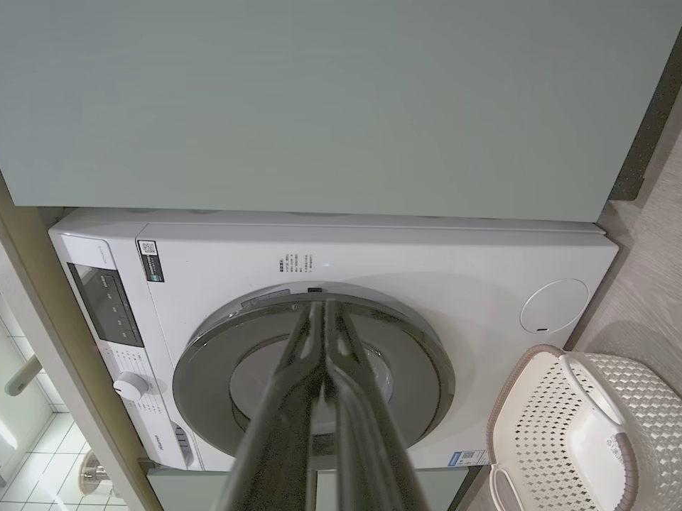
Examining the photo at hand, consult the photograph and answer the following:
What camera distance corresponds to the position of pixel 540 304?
570 mm

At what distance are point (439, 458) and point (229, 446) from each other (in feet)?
1.560

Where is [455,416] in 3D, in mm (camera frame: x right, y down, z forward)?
(234, 332, 715)

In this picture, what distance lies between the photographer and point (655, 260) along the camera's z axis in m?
0.500

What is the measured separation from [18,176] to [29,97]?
10.7cm

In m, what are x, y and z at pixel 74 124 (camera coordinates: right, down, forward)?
(-0.313, -0.154, 0.380)

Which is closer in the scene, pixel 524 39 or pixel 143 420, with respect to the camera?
pixel 524 39

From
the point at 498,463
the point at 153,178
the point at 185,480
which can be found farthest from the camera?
the point at 185,480

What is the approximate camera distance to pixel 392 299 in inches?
20.94

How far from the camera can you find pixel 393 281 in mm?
514

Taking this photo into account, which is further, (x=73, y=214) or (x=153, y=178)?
(x=73, y=214)

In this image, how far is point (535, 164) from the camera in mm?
449

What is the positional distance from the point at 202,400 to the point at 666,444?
2.096 ft

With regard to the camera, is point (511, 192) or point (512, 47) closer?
point (512, 47)

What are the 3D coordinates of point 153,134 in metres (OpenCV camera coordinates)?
(-0.219, -0.142, 0.390)

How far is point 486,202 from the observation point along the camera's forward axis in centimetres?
47.0

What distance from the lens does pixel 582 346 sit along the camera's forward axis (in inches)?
24.16

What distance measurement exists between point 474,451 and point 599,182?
2.098ft

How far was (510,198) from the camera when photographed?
471 mm

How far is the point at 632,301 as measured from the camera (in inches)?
21.00

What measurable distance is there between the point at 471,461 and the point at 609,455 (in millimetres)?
338

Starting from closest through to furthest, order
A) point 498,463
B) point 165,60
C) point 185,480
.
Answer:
point 165,60
point 498,463
point 185,480

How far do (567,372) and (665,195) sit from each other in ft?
0.952
